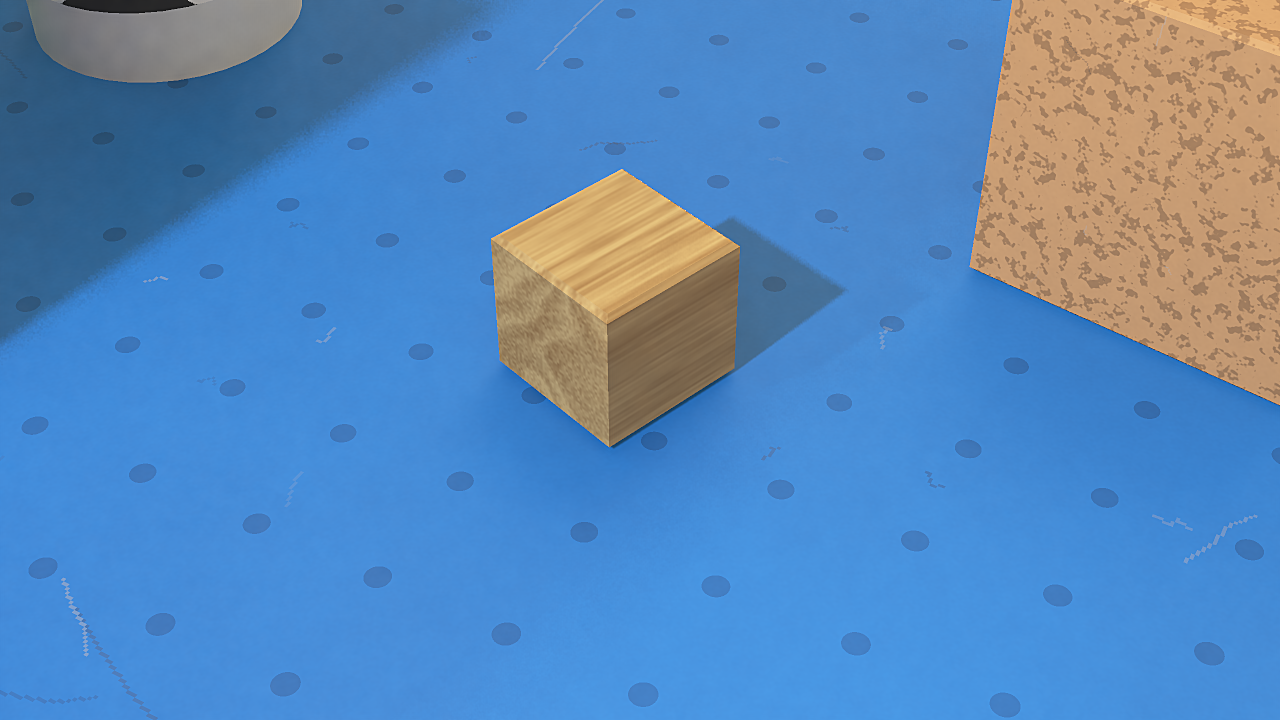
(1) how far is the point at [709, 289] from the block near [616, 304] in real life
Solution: Just about 0.7 in.
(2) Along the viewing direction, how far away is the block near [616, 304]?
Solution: The camera is 9.6 in from the block near [616, 304].
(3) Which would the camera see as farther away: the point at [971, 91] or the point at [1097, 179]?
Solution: It's the point at [971, 91].
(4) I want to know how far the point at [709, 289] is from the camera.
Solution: Estimated at 10.1 in.
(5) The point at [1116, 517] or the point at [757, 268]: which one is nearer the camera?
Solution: It's the point at [1116, 517].
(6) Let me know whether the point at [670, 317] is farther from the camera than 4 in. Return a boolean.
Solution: true
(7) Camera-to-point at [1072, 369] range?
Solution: Its depth is about 10.7 in.
